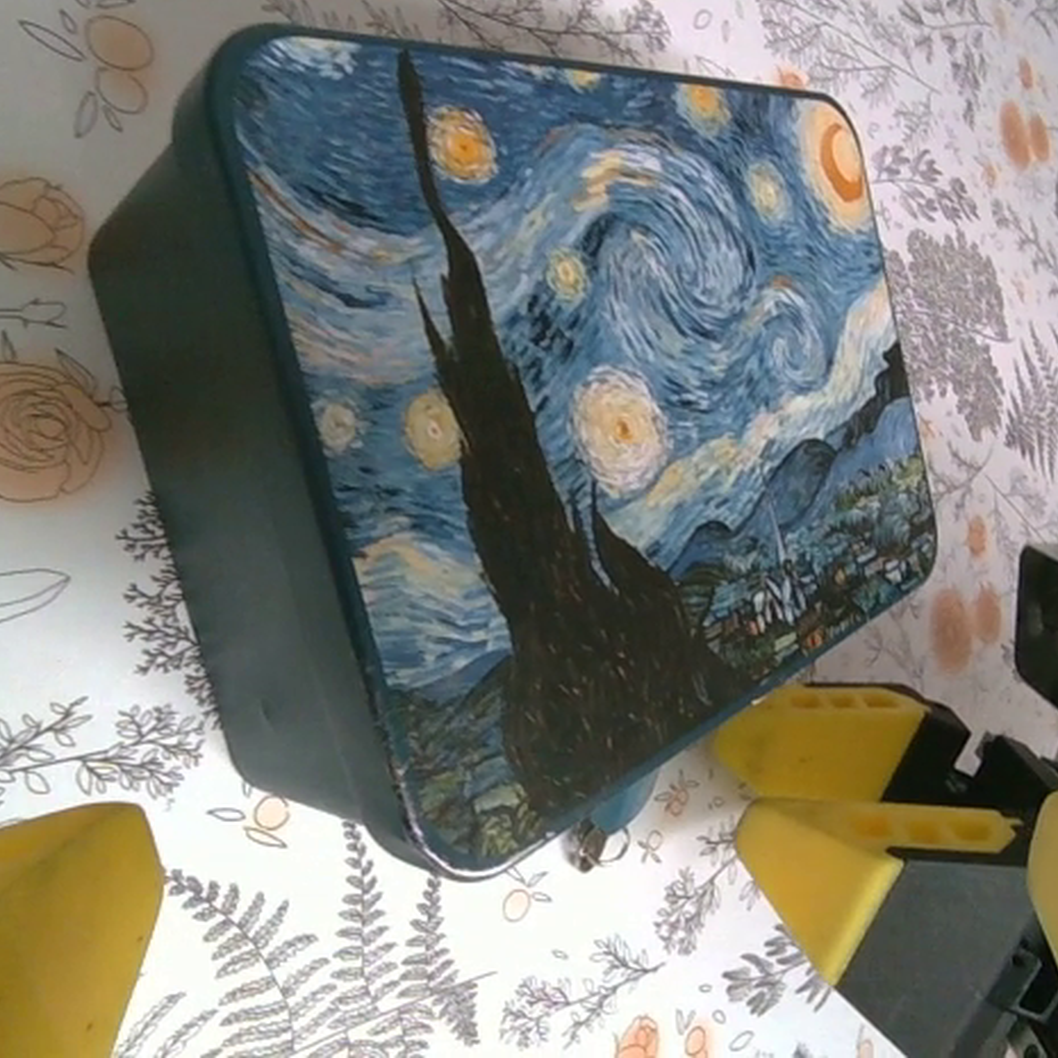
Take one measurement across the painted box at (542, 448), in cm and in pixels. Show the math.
Physical span: about 12.6 cm
Endpoints: (428, 45), (635, 776)
Apparent span = sqrt((635 - 428)^2 + (776 - 45)^2) = 760 px
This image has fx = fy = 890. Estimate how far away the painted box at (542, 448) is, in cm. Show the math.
Depth = focal length * physical span / apparent span = 890 * 12.6 / 760 = 14.8 cm
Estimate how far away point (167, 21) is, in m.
0.187
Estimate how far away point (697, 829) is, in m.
0.275
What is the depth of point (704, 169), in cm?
18.4
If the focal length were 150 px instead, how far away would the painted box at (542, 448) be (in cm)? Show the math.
Depth = focal length * physical span / apparent span = 150 * 12.6 / 760 = 2.5 cm
